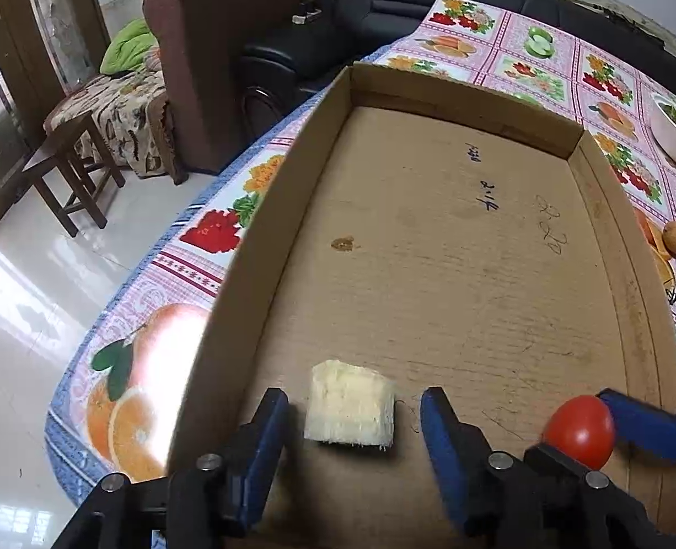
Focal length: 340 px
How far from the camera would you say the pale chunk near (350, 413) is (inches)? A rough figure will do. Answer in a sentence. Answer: From the lens, the pale chunk near (350, 413) is about 4 inches away.
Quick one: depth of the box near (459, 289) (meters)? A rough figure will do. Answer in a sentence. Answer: From the lens, the box near (459, 289) is about 0.16 meters away.
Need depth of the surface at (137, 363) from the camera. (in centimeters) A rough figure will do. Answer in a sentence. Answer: Along the camera's viewing axis, the surface at (137, 363) is 14 centimeters out.
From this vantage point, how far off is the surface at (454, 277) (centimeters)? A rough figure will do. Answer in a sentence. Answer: In this image, the depth of the surface at (454, 277) is roughly 16 centimeters.
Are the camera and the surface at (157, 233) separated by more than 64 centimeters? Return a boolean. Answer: True
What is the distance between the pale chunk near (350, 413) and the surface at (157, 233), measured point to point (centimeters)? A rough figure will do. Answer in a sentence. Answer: The distance of the pale chunk near (350, 413) from the surface at (157, 233) is about 142 centimeters.
